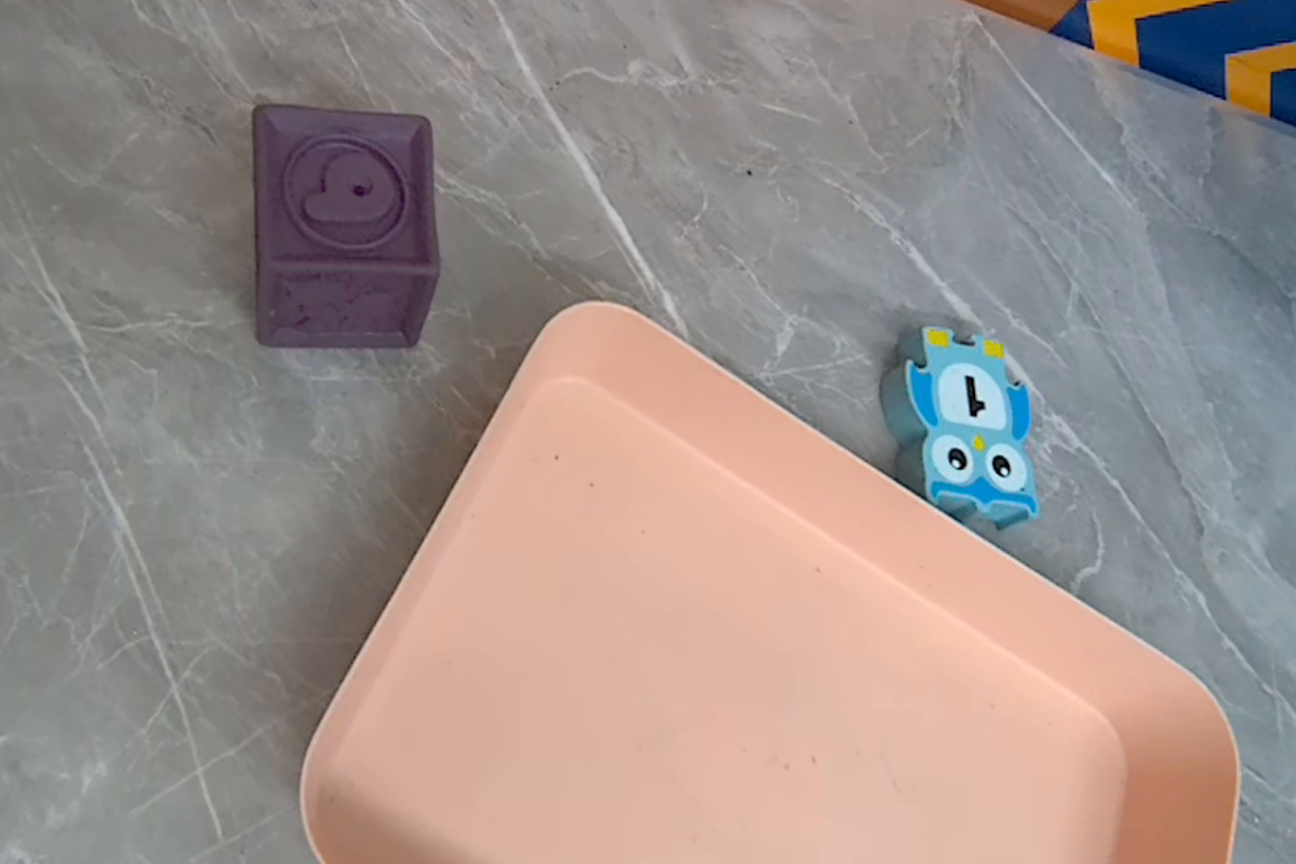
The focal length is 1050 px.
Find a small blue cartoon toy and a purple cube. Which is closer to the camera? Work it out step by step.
Small blue cartoon toy: at (952, 387), depth: about 40.0 cm
Purple cube: at (346, 166), depth: about 32.7 cm
Depths: 32.7 < 40.0
Answer: purple cube
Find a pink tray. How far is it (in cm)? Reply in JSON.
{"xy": [733, 753], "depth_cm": 34.3}
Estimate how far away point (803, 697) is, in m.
0.357
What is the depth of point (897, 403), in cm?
40.3
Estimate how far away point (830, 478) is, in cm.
36.0
